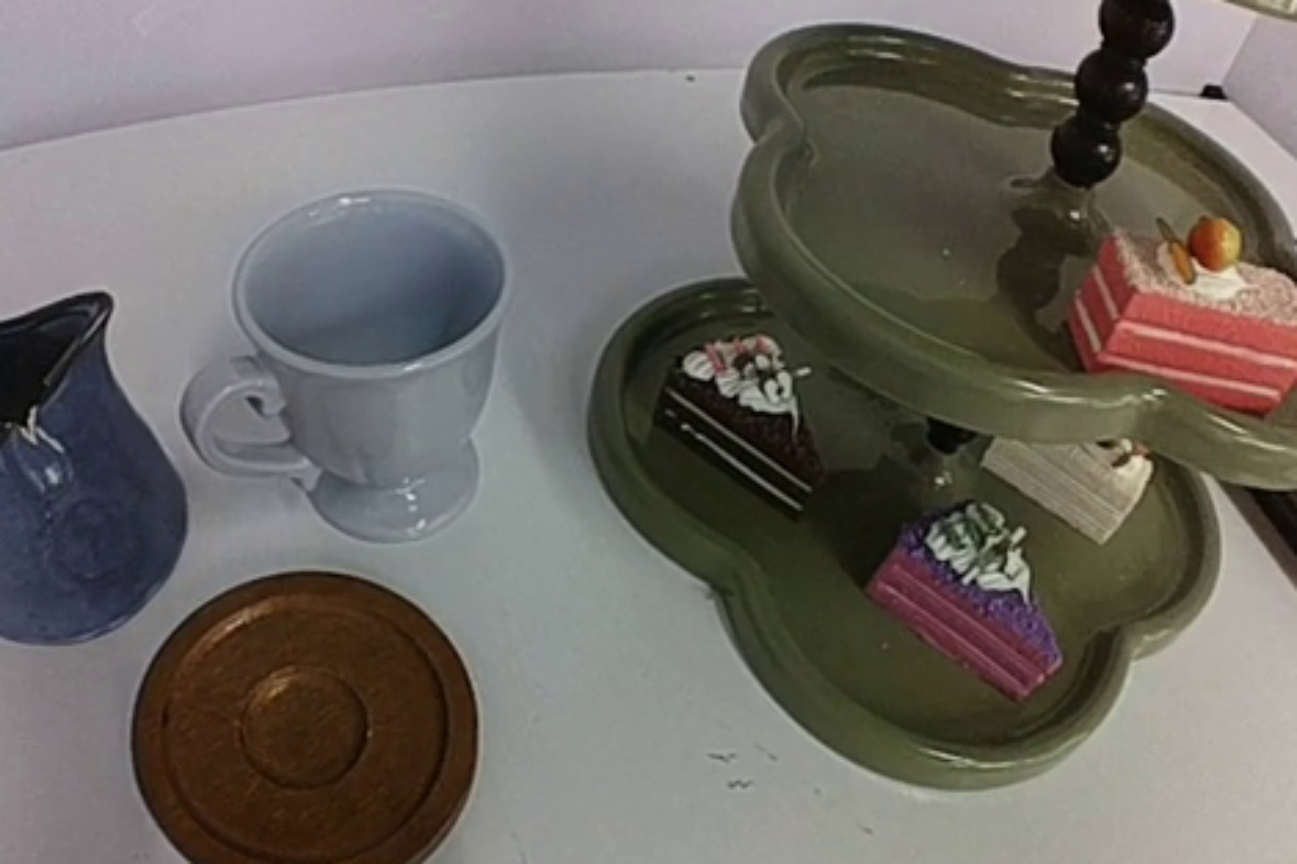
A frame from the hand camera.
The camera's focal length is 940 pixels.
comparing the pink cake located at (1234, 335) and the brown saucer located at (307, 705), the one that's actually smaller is the pink cake.
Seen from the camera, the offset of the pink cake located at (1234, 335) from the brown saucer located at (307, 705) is 10.0 inches right, 4.2 inches up and 2.6 inches back.
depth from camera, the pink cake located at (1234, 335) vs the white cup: closer
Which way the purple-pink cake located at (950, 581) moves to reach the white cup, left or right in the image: left.
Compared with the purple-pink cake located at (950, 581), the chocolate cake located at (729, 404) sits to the left in the photo.
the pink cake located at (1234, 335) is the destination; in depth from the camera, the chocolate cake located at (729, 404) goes closer
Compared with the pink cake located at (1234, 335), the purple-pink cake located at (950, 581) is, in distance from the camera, farther.
